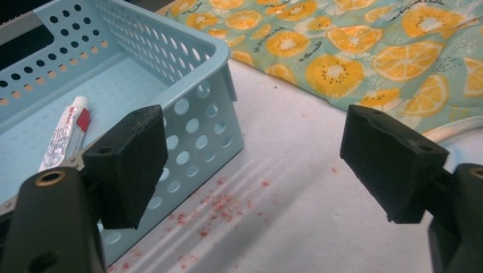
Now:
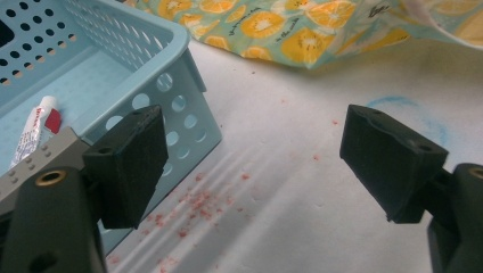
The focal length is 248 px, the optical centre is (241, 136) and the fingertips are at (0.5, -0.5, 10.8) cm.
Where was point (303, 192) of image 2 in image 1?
[321, 202]
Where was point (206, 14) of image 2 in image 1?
[231, 29]
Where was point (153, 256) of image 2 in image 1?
[174, 252]
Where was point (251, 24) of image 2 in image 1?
[275, 43]
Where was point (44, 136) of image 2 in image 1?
[75, 133]
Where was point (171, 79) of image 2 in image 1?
[209, 88]
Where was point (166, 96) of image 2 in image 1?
[202, 102]
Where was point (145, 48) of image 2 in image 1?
[180, 58]
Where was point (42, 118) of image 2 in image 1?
[75, 117]
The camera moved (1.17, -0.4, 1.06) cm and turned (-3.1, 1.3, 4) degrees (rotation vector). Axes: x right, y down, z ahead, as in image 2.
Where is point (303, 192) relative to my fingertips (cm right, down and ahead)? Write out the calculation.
In image 1: (321, 202)
Lens distortion: small
With the camera's turn undone = (321, 202) rotated by (3.1, -1.3, -4) degrees = (318, 182)
Shift in x = 318 − 303 = 15 px
Pixels from centre = 318 − 241 = 77 px
Depth = (focal length × move right − pixels from centre × move ahead) ÷ shift = (248 × 1.17 − 77 × 1.06) ÷ 15 = (290.16 − 81.62) ÷ 15 = 208.54 ÷ 15 = 13.9 cm
Right of the camera = (x − centre x) × depth ÷ focal length = (303 − 241) × 13.9 ÷ 248 = 3.5 cm
Down from the camera = (y − centre y) × depth ÷ focal length = (192 − 136) × 13.9 ÷ 248 = 3.1 cm
Offset = (right, down, depth) − fingertips = (3.5, 3.1, 13.9) − (0.5, -0.5, 10.8) = (3.0, 3.6, 3.1) cm
Between the fingers? no
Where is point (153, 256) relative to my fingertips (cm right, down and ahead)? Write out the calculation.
In image 1: (174, 252)
Lens distortion: small
With the camera's turn undone = (174, 252) rotated by (3.1, -1.3, -4) degrees = (177, 241)
Shift in x = 177 − 153 = 24 px
Pixels from centre = 177 − 241 = -64 px
Depth = (focal length × move right − pixels from centre × move ahead) ÷ shift = (248 × 1.17 − (-64) × 1.06) ÷ 24 = (290.16 − (-67.84)) ÷ 24 = 358 ÷ 24 = 14.9 cm
Right of the camera = (x − centre x) × depth ÷ focal length = (153 − 241) × 14.9 ÷ 248 = -5.3 cm
Down from the camera = (y − centre y) × depth ÷ focal length = (256 − 136) × 14.9 ÷ 248 = 7.2 cm
Offset = (right, down, depth) − fingertips = (-5.3, 7.2, 14.9) − (0.5, -0.5, 10.8) = (-5.8, 7.7, 4.1) cm
Between the fingers? no
